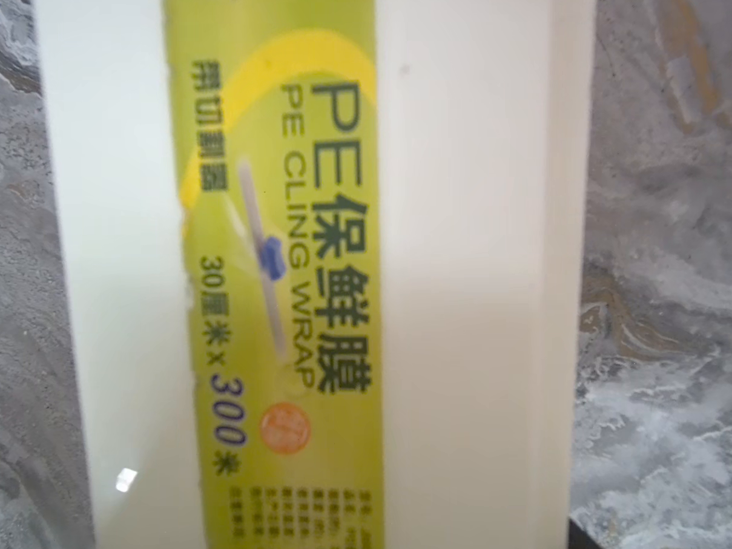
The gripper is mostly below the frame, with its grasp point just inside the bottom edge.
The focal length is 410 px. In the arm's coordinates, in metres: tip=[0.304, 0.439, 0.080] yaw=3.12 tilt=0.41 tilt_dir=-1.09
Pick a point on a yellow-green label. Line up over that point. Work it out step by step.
Yellow-green label: at (261, 218)
Spot straight below the gripper: (352, 534)
Error right in the picture: about -0.007 m
Error up in the picture: about 0.065 m
Picture right, in the arm's axes = (cos(yaw), sin(yaw)) = (cos(3.12), sin(3.12)) = (-1.000, 0.022)
Picture up, in the arm's axes = (-sin(yaw), cos(yaw)) = (-0.022, -1.000)
Move = error right * picture right + error up * picture up = -0.007 * (-1.000, 0.022) + 0.065 * (-0.022, -1.000) = (0.006, -0.065) m
New position = tip + move = (0.304, 0.439) + (0.006, -0.065) = (0.310, 0.374) m
Length of the move = sqrt(0.006^2 + (-0.065)^2) = 0.065 m
Already lined up (within 0.02 m)? 0.065 >= 0.02, so no
